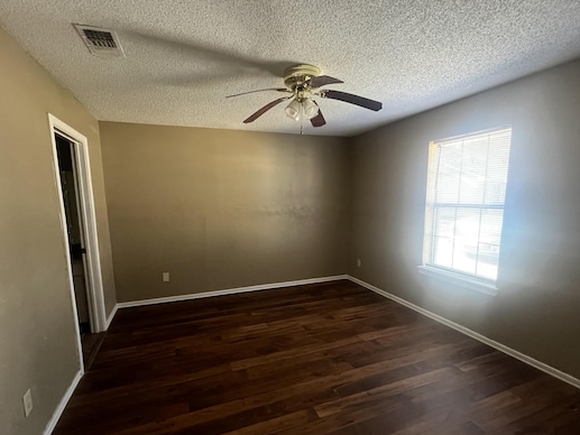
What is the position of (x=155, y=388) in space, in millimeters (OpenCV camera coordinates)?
(-1010, 1285, 1976)

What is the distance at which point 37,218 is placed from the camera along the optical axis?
1.66 metres

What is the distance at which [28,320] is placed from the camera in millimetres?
1491

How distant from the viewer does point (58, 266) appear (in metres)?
1.89

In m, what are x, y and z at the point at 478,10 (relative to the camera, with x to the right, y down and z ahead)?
(0.96, -1.05, 1.52)

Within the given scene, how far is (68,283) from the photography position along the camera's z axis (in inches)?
79.1

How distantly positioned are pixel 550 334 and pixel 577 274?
53 cm

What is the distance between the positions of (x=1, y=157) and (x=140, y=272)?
2.49m

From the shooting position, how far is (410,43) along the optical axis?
1812 millimetres

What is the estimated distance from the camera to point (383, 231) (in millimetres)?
4011

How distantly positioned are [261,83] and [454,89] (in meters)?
1.72

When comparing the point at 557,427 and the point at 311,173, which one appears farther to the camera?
the point at 311,173

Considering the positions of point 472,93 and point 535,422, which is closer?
point 535,422

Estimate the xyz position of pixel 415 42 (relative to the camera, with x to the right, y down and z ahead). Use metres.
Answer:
(0.77, -1.07, 1.80)

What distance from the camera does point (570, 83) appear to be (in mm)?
2127

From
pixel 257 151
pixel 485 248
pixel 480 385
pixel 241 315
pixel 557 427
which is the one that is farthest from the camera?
pixel 257 151

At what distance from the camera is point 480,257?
2.77 meters

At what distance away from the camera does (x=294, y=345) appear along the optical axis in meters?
2.59

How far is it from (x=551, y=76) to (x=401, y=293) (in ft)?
8.51

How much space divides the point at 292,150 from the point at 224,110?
4.75ft

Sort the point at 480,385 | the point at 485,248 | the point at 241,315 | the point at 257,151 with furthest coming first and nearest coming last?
the point at 257,151, the point at 241,315, the point at 485,248, the point at 480,385

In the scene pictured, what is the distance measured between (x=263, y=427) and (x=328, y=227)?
3.29m

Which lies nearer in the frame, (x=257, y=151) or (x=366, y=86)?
(x=366, y=86)
